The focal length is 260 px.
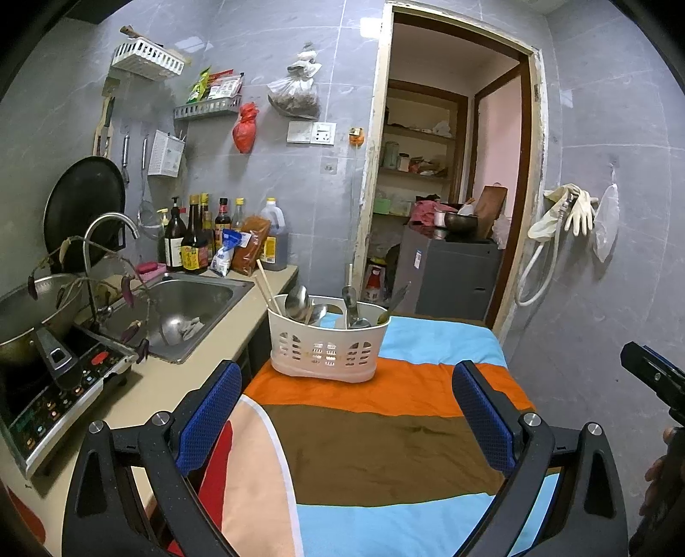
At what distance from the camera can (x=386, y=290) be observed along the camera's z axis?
80.54 inches

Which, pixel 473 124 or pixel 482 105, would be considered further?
pixel 473 124

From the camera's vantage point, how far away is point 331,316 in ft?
1.452

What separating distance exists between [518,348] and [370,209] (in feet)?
3.177

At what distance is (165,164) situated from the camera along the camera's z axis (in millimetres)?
674

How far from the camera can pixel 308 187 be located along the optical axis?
2.947ft

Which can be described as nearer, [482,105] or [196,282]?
[196,282]

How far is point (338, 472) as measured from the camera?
0.867 feet

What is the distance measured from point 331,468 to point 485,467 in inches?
8.33

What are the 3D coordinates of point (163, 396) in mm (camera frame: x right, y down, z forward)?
(-284, 168, 317)

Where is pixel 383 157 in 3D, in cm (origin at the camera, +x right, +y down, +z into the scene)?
(33.8, -112.1, 201.6)

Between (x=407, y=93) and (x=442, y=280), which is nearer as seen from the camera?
(x=442, y=280)

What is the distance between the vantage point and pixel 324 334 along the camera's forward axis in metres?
0.378

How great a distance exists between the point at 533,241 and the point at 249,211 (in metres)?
1.189

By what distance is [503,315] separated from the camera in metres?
1.068

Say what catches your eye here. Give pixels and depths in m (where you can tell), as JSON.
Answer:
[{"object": "induction cooker", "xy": [51, 399]}, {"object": "white slotted utensil caddy", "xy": [327, 343], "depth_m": 0.388}, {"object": "black pan", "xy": [83, 206]}, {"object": "striped cloth", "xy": [385, 441], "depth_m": 0.314}, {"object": "beige counter", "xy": [153, 386], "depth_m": 0.328}, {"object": "white hose", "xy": [546, 282], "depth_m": 0.859}]

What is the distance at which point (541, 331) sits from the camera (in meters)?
0.911

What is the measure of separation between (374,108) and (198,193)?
30.08 inches
